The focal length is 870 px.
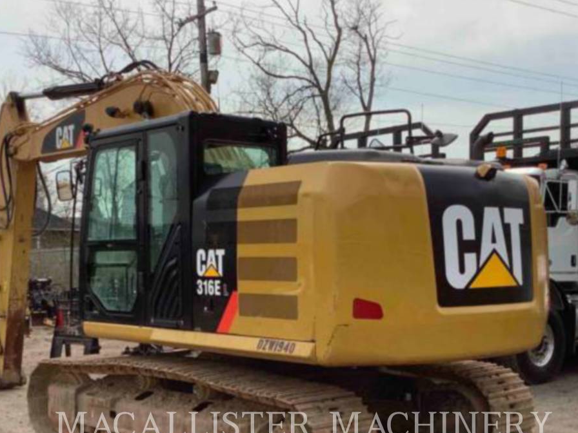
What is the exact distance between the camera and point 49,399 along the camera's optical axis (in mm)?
7475

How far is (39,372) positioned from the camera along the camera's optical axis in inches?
296

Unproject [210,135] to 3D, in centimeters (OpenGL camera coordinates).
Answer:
(-55, 57, -612)

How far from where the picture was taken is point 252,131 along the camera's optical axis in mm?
6336

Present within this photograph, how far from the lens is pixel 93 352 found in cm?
717

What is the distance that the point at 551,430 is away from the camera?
795cm

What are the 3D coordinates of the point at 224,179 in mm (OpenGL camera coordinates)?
(-438, 249, -5888)

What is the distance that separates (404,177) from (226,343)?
156 cm

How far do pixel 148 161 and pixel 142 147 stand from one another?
13 centimetres

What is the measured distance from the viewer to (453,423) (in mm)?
6580

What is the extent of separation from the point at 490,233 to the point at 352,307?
125cm

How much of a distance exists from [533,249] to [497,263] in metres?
0.43

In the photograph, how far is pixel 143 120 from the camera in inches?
280

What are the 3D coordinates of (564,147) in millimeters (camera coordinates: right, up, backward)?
(3951, 992, -12557)

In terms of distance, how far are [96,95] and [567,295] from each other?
6.89 metres

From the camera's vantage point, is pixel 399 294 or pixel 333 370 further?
pixel 333 370

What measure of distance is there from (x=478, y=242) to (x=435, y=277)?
47 cm

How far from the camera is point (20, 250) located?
29.9 feet

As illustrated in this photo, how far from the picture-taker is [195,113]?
6046mm

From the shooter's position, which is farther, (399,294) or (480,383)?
(480,383)
